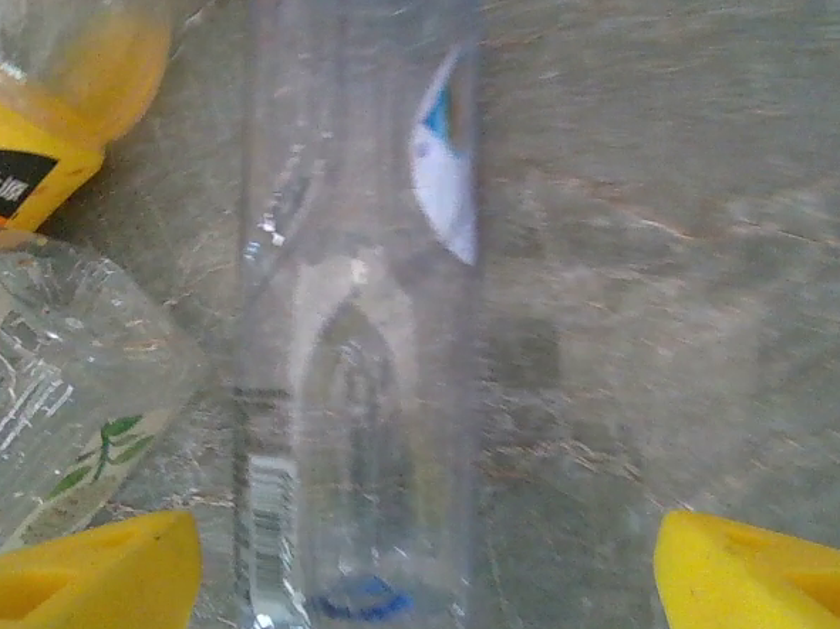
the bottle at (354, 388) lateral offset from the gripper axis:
1.5 cm to the left
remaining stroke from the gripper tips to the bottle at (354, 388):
3.0 cm
